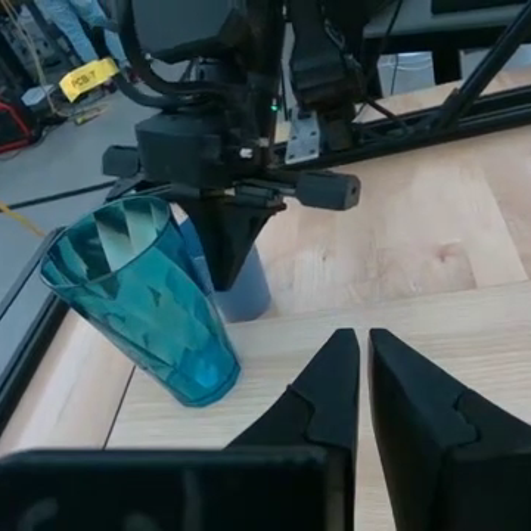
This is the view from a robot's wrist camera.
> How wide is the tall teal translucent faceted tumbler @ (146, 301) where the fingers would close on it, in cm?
about 7.7 centimeters
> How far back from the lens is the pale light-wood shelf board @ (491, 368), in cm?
about 34.3 centimeters
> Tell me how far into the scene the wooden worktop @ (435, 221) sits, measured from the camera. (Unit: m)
about 0.541 meters
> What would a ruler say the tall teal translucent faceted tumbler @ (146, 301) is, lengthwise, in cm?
about 15.9 centimeters
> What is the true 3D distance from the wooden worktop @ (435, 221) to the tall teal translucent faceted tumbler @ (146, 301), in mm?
about 349 millimeters
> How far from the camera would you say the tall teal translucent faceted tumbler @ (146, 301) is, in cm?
about 29.9 centimeters
